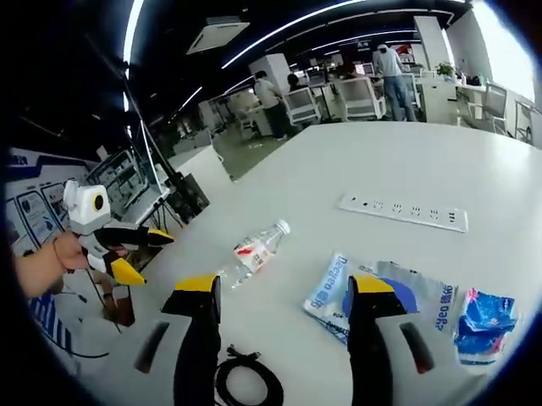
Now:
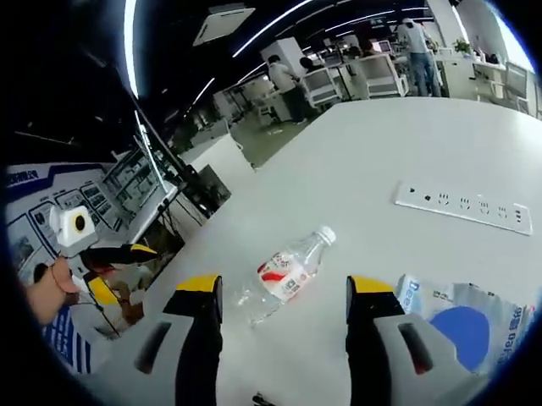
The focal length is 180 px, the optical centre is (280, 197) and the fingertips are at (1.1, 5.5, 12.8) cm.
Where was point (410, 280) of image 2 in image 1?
[338, 255]
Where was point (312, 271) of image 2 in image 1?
[272, 250]
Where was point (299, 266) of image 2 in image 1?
[262, 245]
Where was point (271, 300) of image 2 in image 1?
[243, 270]
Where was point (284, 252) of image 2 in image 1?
[252, 237]
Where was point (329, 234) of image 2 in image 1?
[285, 226]
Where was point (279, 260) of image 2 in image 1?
[248, 240]
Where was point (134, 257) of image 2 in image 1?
[148, 240]
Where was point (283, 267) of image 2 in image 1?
[251, 244]
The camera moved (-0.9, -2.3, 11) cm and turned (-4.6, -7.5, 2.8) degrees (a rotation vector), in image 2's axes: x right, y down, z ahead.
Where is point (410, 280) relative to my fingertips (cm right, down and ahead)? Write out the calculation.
Same point in image 1: (338, 255)
Lens distortion: too large to triangulate
Estimated depth ≈ 14.2 cm
Right of the camera ≈ 14.3 cm
Down from the camera ≈ 9.2 cm
Offset = (right, down, depth) - fingertips = (14.3, 9.2, 14.2) - (1.1, 5.5, 12.8) = (13.2, 3.7, 1.4) cm
Would the fingertips close on that exact spot? no
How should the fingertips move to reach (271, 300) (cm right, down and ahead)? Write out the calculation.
Same point in image 1: (243, 270)
Lens distortion: too large to triangulate
Estimated depth ≈ 20.3 cm
Right of the camera ≈ -1.2 cm
Down from the camera ≈ 13.4 cm
Offset = (right, down, depth) - fingertips = (-1.2, 13.4, 20.3) - (1.1, 5.5, 12.8) = (-2.3, 7.9, 7.5) cm
Would the fingertips close on that exact spot? no
